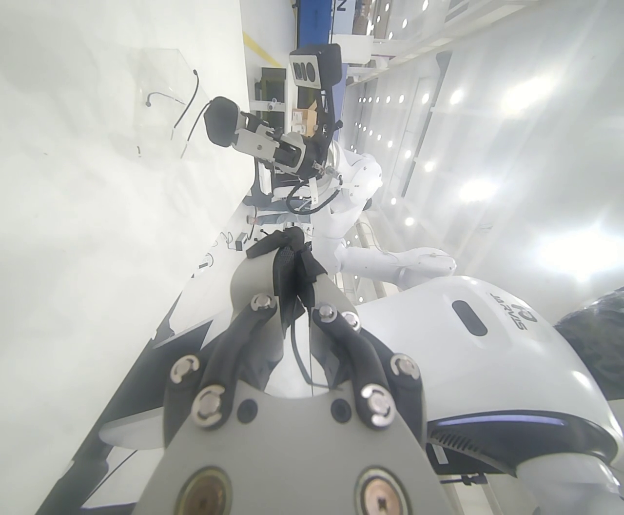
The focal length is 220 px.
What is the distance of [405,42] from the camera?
4.77 metres

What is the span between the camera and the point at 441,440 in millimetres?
329

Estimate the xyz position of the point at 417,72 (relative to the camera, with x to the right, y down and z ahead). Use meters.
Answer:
(2.697, -4.215, 5.018)

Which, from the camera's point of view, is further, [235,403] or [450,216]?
[450,216]

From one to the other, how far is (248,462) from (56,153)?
258mm

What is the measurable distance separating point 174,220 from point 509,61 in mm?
5537

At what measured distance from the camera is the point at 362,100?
5.74 meters

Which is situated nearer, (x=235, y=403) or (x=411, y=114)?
(x=235, y=403)

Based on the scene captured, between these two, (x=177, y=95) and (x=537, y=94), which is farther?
(x=537, y=94)

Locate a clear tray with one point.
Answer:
[157,73]

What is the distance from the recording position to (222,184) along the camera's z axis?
1.608ft

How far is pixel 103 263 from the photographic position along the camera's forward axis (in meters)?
0.22

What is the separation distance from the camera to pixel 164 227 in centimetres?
30.9

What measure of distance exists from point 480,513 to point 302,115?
4.17 m

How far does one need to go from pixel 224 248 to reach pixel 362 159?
214.9cm

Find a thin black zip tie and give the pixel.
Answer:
(295, 347)

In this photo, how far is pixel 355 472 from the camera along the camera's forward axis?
0.05m

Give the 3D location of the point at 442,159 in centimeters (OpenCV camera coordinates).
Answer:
(299.0, -202.7, 457.1)

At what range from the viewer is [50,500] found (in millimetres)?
497
